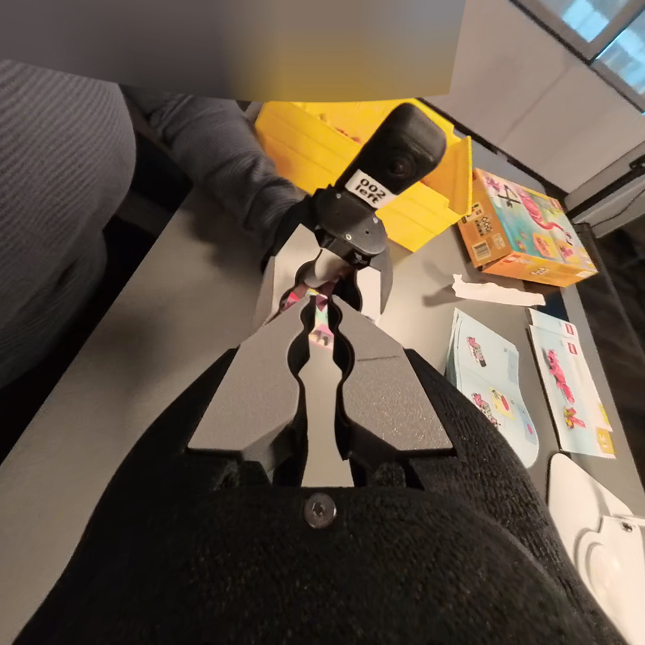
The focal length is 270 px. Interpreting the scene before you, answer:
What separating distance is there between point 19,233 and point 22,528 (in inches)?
7.37

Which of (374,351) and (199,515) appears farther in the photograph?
(374,351)

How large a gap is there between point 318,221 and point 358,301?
0.071m

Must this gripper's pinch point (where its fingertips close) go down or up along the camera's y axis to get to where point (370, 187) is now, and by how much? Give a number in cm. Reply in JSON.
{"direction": "up", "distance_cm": 9.8}

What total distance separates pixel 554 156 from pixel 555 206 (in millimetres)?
2988

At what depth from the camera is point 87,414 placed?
0.208 m

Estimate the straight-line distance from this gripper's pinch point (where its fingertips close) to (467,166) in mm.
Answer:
399

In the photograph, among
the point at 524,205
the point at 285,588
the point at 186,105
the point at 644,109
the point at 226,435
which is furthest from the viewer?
the point at 644,109

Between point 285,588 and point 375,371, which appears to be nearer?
point 285,588

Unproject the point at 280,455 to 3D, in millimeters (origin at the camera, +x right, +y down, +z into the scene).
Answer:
(-11, 35, 72)

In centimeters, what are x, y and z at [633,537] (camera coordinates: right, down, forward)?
(41.3, 28.5, 35.9)

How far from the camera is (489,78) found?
222.7 centimetres

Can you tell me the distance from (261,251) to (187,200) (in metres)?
0.103

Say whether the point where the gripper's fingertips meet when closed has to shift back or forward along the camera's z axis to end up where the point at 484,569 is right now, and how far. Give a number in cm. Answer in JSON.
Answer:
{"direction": "back", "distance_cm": 11.0}

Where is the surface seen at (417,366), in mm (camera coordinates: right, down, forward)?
(31, 14, 89)

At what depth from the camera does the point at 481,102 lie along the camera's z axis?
2361 mm

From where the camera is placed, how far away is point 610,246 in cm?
279.5

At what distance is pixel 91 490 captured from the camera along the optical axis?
0.632 feet

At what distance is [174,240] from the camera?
29.4 cm

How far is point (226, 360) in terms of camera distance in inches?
3.60

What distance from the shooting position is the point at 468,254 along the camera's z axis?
0.496 m

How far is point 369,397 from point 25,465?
254 millimetres

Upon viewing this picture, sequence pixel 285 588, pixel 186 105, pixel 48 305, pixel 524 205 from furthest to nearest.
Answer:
pixel 524 205
pixel 186 105
pixel 48 305
pixel 285 588

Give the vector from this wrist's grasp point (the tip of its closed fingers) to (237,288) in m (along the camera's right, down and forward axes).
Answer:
(-0.093, -0.024, 0.145)

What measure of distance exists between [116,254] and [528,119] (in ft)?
11.162

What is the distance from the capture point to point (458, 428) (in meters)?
0.069

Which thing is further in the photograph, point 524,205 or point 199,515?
point 524,205
